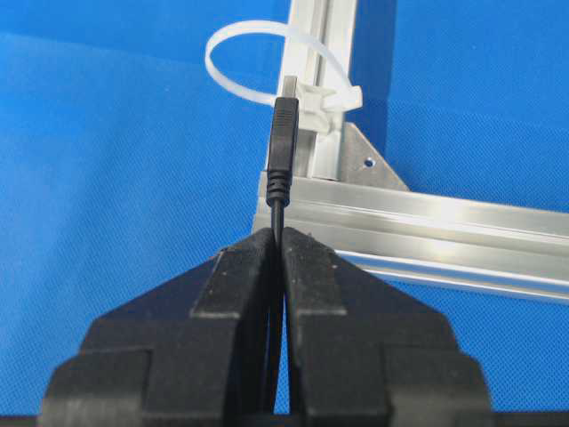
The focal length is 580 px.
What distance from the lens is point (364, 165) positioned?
9.12 inches

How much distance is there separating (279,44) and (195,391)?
0.239m

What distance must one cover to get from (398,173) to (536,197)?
6.2 cm

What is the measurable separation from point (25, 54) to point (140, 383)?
250 mm

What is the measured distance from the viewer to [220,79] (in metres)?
0.211

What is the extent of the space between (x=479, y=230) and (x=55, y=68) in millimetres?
203

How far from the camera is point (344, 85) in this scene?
21.8 cm

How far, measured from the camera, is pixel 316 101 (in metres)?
0.227

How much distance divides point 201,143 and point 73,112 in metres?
0.061

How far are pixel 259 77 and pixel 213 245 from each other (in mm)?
86

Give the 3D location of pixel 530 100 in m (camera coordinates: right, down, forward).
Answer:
(0.119, -0.057, 0.274)

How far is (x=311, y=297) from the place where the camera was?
92 millimetres

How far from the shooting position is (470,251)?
0.220m

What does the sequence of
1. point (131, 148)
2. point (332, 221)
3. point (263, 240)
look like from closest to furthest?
point (263, 240) → point (332, 221) → point (131, 148)

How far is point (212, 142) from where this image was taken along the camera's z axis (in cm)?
26.0

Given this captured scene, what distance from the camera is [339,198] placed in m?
0.222

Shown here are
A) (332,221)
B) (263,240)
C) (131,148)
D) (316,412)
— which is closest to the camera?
(316,412)

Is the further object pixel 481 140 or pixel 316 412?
pixel 481 140

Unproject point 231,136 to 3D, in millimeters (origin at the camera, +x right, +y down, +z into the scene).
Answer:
(-22, -38, 261)

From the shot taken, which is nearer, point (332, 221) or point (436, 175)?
point (332, 221)

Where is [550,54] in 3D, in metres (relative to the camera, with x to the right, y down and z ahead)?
(0.133, -0.082, 0.285)

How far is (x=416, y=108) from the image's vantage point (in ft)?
0.888
